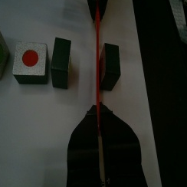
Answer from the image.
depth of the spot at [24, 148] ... 4.6 inches
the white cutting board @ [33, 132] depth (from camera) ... 4.8 inches
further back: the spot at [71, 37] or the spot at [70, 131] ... the spot at [71, 37]
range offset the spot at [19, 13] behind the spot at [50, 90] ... 0.8 inches
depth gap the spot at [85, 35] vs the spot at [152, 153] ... 1.1 inches
